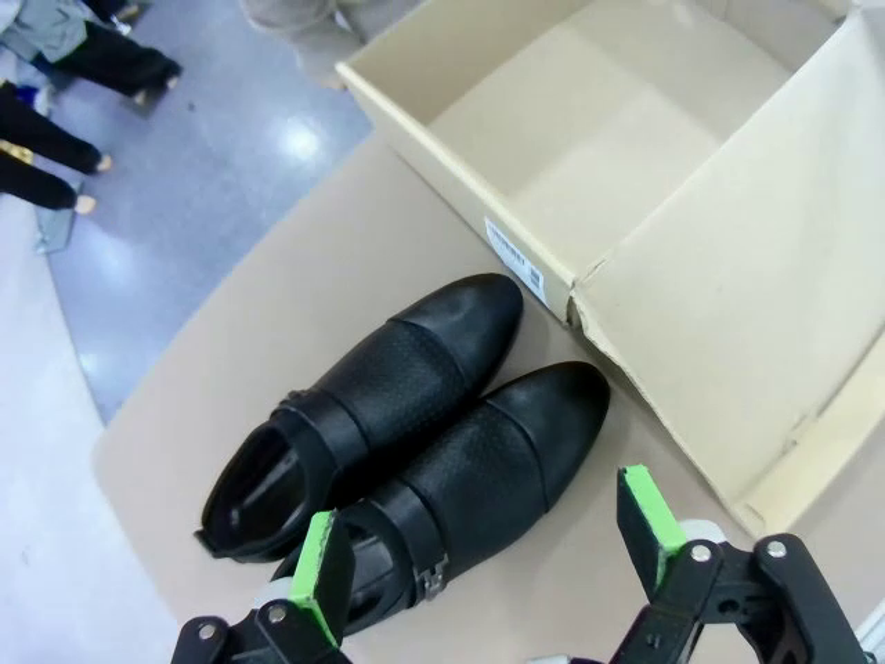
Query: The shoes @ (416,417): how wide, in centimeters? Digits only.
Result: 7.3
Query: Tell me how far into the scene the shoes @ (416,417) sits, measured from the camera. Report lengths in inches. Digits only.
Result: 12.0
